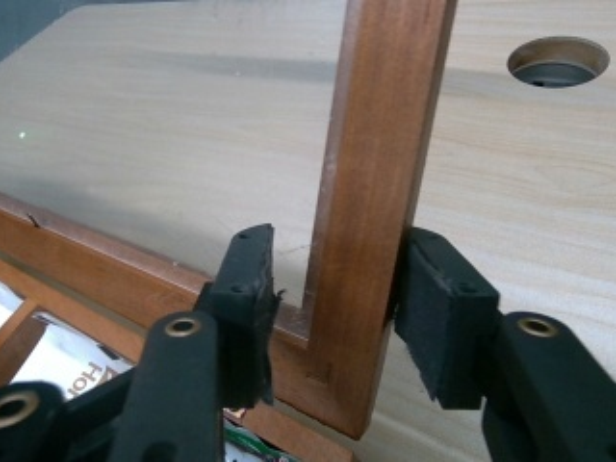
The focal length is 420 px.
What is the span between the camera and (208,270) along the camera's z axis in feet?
0.436

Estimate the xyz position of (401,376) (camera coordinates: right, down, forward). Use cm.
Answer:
(3.5, 5.4, 15.7)

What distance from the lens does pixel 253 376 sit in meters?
0.075

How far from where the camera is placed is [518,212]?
0.187m

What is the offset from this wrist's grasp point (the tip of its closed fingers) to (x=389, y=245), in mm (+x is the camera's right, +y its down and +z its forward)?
(10, -4, -29)

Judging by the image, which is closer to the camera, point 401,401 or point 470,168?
point 401,401

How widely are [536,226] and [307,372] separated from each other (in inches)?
5.35

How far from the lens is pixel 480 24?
28.0cm

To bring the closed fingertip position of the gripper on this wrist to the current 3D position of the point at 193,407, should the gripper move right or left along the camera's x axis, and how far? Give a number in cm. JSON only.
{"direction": "left", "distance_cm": 2.0}

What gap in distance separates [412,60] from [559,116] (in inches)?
7.03

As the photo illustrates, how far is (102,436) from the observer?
6.0 cm

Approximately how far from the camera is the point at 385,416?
150mm

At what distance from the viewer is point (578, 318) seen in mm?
154

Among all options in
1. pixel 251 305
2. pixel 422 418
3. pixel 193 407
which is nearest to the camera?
pixel 193 407

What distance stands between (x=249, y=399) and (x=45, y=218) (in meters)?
0.147

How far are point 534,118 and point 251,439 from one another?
0.205 meters

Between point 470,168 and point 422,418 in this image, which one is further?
point 470,168

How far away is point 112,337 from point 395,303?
92mm

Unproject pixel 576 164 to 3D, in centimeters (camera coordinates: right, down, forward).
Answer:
(12.4, -3.1, 19.5)

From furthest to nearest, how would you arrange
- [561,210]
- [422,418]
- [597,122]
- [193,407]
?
1. [597,122]
2. [561,210]
3. [422,418]
4. [193,407]

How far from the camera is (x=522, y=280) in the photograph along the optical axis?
168 mm

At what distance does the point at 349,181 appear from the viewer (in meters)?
0.084

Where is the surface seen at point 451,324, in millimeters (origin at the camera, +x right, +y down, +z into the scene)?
(24, 16, 71)

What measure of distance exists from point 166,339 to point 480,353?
0.171 ft

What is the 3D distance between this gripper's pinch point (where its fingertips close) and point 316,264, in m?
0.021

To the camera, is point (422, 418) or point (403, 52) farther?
point (422, 418)

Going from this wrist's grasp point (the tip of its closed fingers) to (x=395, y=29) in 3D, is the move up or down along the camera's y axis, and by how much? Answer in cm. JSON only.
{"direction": "up", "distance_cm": 4.3}
